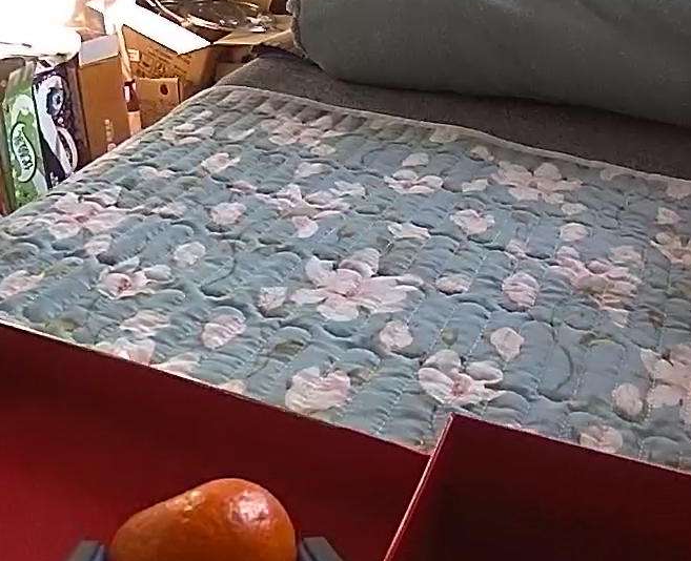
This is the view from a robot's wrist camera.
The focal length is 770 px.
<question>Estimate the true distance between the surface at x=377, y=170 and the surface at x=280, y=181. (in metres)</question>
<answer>0.077 metres</answer>
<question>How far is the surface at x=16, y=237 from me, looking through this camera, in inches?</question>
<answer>19.4 inches</answer>
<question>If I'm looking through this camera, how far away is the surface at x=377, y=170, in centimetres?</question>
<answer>60.0 centimetres</answer>
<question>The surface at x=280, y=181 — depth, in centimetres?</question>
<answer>57.6 centimetres</answer>
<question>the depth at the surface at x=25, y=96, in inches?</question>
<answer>56.3 inches</answer>
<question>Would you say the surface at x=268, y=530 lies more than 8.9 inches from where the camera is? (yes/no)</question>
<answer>No</answer>
